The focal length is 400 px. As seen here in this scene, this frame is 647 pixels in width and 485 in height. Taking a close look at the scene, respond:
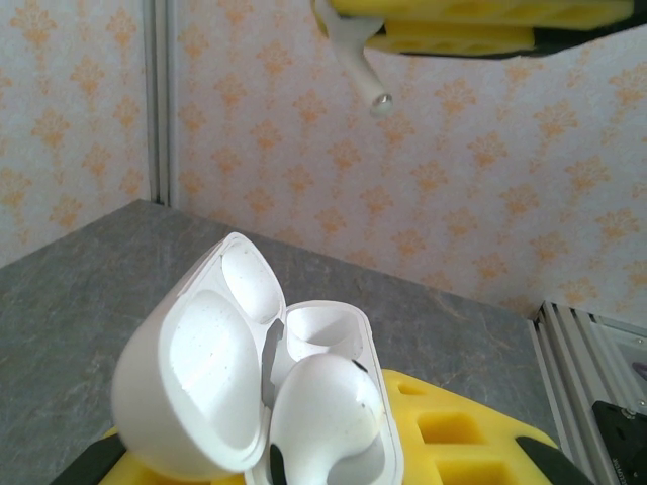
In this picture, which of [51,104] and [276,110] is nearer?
[51,104]

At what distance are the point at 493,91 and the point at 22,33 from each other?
1.967ft

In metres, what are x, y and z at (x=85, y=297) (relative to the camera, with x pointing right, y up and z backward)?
(-0.289, -0.067, -0.490)

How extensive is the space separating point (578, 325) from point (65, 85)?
830 millimetres

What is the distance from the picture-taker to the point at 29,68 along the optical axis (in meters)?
0.477

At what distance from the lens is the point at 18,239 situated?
1.723 feet

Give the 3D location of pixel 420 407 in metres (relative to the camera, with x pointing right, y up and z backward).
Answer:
(0.018, -0.029, -0.069)

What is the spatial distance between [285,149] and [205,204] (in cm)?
20.9

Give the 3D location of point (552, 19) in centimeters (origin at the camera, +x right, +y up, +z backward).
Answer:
(5.0, 4.8, -8.4)

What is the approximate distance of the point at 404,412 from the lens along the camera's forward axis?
0.220 ft

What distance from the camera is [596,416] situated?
0.462m

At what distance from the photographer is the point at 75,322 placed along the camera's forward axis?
17.81 inches

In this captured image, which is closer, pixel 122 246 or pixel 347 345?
pixel 347 345

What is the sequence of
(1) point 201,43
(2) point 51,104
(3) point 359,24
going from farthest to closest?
(1) point 201,43 → (2) point 51,104 → (3) point 359,24

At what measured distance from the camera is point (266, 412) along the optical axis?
61 mm

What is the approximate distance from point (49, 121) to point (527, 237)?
71.4 centimetres

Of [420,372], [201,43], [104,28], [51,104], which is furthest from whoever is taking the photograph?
[201,43]

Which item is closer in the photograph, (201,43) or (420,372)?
(420,372)

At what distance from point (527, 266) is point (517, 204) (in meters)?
0.111

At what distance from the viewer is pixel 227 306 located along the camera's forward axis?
2.81 inches

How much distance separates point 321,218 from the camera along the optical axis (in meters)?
0.721

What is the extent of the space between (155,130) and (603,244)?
0.762 meters

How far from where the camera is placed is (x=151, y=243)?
2.032ft
